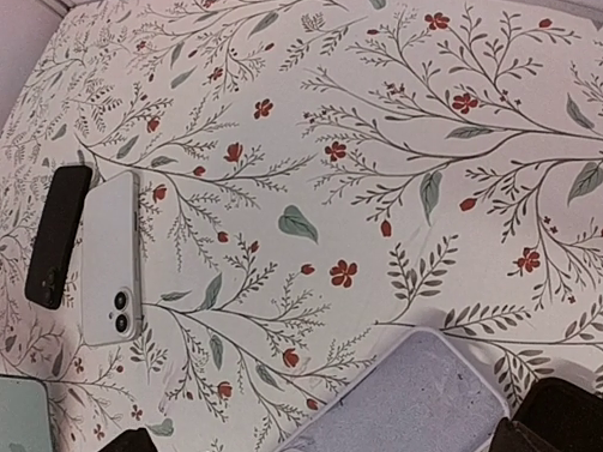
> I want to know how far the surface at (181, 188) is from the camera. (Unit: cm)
31.2cm
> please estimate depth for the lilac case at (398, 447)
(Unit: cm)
19.7cm
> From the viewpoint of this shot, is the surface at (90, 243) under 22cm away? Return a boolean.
False
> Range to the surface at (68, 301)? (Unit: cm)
33.9cm
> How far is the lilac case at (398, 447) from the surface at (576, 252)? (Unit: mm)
146mm
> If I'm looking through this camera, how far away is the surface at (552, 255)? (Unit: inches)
7.6in
